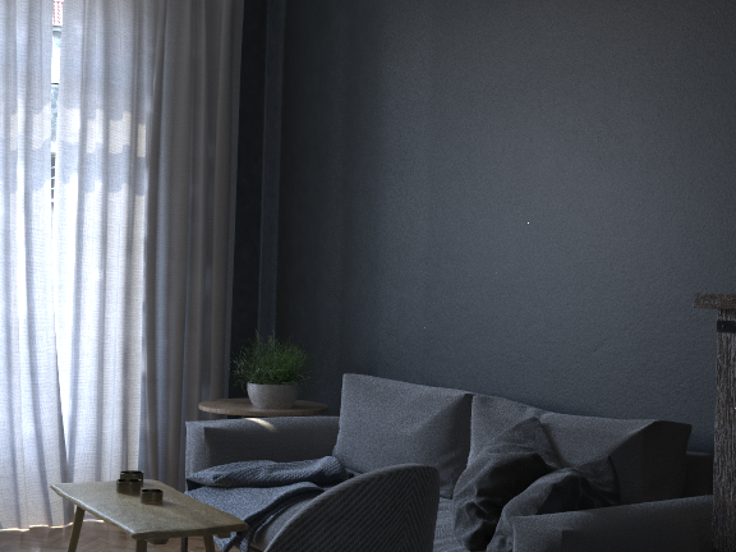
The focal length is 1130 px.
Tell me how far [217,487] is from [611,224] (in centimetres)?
175

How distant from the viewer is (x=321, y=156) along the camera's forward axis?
18.3ft

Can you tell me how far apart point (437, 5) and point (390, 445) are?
1865 mm

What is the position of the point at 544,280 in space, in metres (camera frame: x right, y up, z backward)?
(0.65, -0.02, -4.15)

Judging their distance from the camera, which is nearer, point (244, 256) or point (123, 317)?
point (123, 317)

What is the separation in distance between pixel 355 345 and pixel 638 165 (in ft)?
6.22

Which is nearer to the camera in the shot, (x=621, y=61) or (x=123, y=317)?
(x=621, y=61)

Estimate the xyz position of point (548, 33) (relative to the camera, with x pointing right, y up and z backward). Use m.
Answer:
(0.67, 0.89, -4.17)

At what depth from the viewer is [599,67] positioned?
3940 mm

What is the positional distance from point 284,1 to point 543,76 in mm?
2208

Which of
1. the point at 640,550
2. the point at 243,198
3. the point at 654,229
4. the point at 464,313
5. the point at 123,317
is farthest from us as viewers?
the point at 243,198

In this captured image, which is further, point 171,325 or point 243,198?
point 243,198

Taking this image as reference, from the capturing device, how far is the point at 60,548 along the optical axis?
191 inches

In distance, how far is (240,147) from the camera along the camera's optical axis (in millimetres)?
6052

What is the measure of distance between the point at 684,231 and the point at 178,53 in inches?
119

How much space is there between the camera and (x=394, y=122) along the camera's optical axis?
16.5 ft

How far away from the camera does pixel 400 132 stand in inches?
197

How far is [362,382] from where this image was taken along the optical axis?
4.62 metres

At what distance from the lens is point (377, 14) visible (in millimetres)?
5184

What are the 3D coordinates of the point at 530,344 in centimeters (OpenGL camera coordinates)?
(60, -25, -421)

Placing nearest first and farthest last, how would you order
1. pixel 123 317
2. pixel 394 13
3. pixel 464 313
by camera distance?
pixel 464 313 → pixel 394 13 → pixel 123 317

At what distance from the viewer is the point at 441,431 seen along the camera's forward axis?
4.08 meters

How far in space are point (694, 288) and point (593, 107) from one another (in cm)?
78
